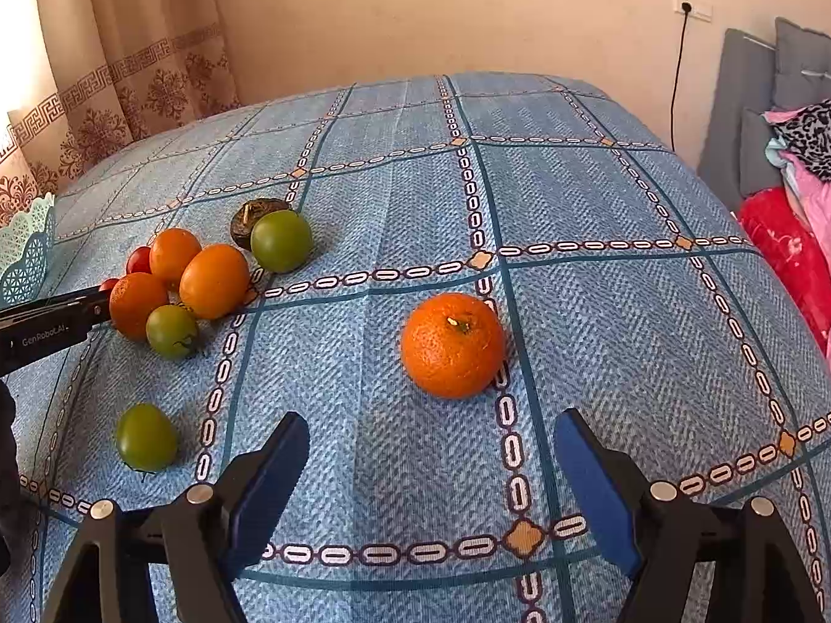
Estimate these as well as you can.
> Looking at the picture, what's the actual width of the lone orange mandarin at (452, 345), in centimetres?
~3.9 centimetres
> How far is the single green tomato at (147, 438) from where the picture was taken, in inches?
~4.6 inches
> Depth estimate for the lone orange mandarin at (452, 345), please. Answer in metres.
~0.128 metres
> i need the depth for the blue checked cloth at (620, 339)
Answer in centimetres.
~15.0 centimetres
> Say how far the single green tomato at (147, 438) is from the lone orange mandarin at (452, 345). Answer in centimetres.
~13.0 centimetres
